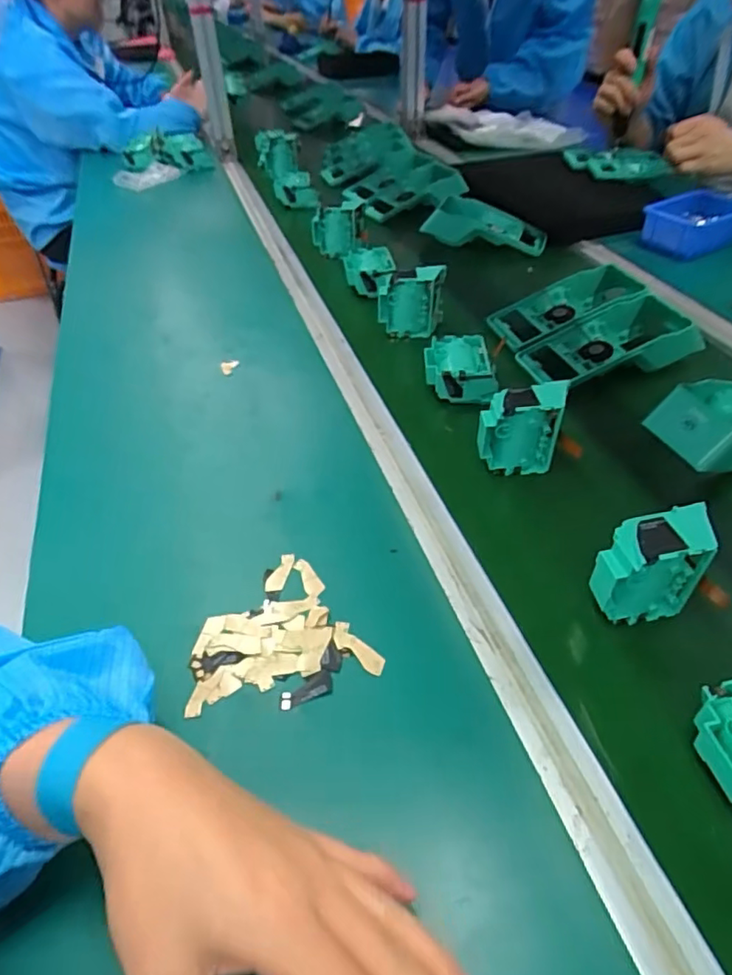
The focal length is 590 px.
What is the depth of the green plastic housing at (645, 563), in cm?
40.0
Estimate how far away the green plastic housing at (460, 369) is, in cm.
62.1
